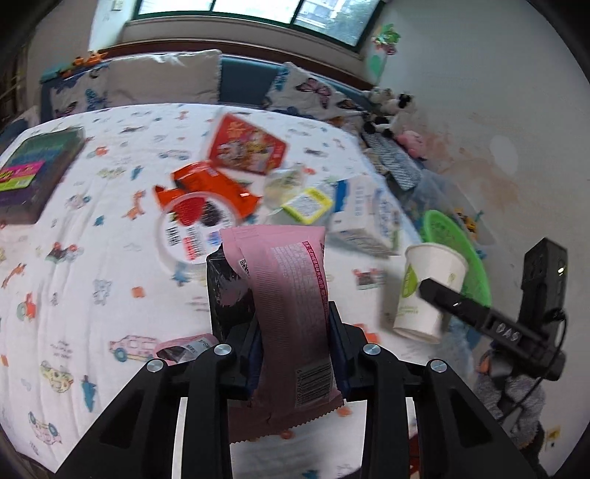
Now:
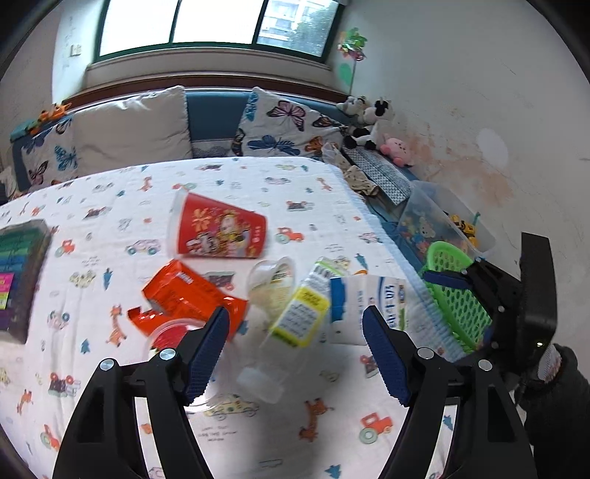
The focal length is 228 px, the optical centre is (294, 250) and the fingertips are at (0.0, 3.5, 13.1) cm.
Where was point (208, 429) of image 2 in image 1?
[199, 299]
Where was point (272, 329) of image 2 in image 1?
[281, 207]
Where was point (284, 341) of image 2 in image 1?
[290, 216]
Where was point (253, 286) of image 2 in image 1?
[269, 182]
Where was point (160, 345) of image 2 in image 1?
[179, 211]
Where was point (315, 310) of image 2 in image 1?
[319, 203]
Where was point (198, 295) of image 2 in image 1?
[220, 184]
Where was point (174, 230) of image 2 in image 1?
[206, 144]
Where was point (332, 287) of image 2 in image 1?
[336, 189]
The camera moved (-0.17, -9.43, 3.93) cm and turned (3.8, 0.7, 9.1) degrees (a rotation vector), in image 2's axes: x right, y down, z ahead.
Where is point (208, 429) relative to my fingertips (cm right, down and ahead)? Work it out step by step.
Match in image 1: (199, 299)
Lens distortion: too large to triangulate
Depth by eye ~ 15.0 cm
Right of the camera ~ -7.9 cm
Down from the camera ~ 16.5 cm
From the fingertips = (right, down, depth) - fingertips = (-7.9, 16.5, 15.0) - (0.0, 3.5, 13.1) = (-7.9, 13.0, 1.9) cm
Would the fingertips close on that exact spot? no
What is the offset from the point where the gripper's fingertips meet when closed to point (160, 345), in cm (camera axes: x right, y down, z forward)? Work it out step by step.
Match in image 1: (179, 211)
Lens distortion: too large to triangulate
Depth by eye ~ 16.8 cm
Right of the camera ~ -12.2 cm
Down from the camera ~ 8.6 cm
From the fingertips = (right, down, depth) - fingertips = (-12.2, 8.6, 16.8) - (0.0, 3.5, 13.1) = (-12.2, 5.1, 3.7) cm
Would the fingertips close on that exact spot? no
